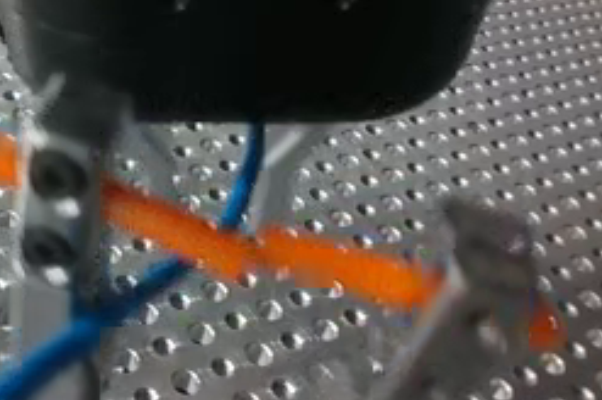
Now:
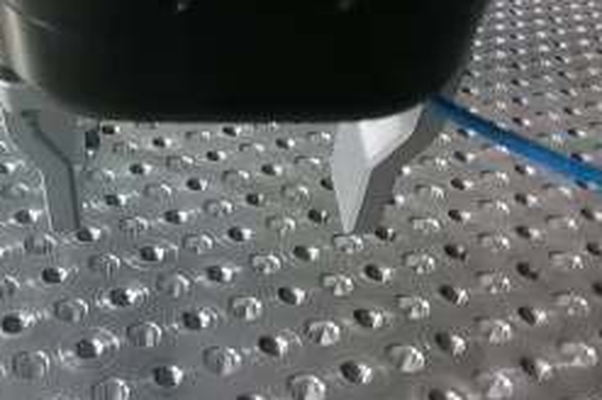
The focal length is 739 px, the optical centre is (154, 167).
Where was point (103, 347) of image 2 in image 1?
out of view
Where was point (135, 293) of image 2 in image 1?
out of view
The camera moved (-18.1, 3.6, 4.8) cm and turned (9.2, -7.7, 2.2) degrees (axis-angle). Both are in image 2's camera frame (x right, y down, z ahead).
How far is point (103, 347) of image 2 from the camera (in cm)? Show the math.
Match in image 1: out of view, so can't triangulate
Depth: about 17.6 cm
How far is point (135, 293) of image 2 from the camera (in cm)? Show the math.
Match in image 1: out of view, so can't triangulate
Depth: about 19.3 cm
